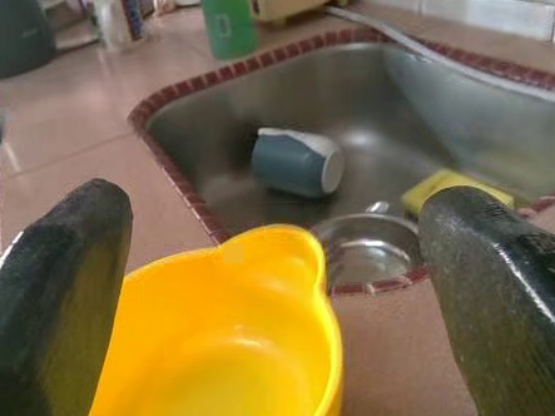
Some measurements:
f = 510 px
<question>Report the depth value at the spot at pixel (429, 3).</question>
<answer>64.6 centimeters.</answer>
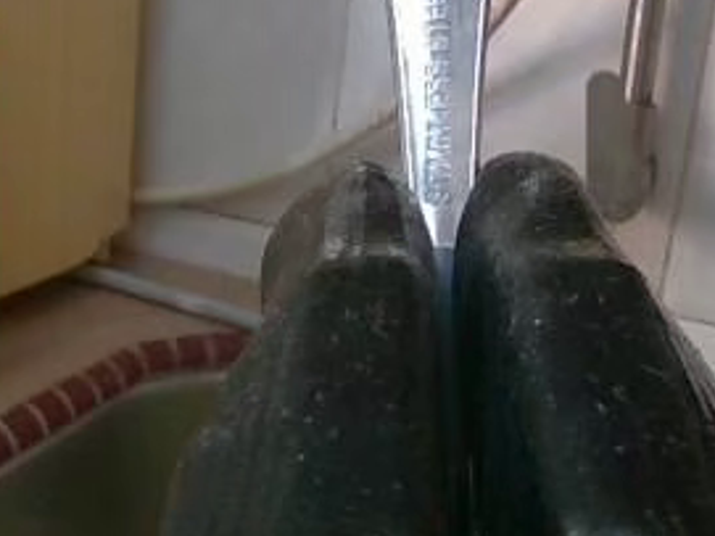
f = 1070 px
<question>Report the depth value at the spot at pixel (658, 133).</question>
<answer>53.8 centimeters.</answer>
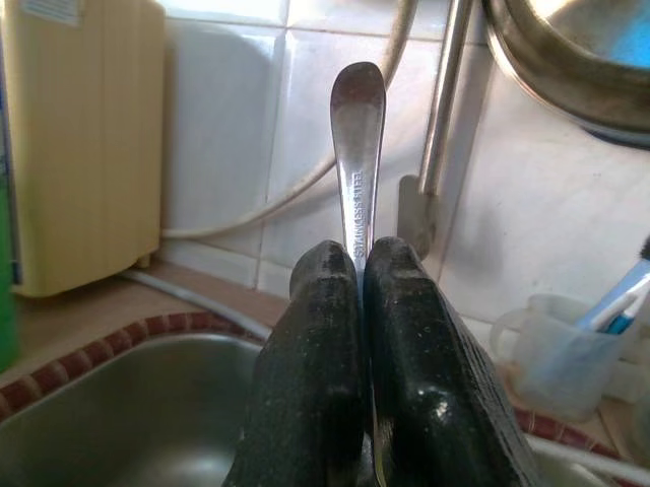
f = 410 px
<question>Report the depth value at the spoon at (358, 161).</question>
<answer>11.2 centimeters.</answer>
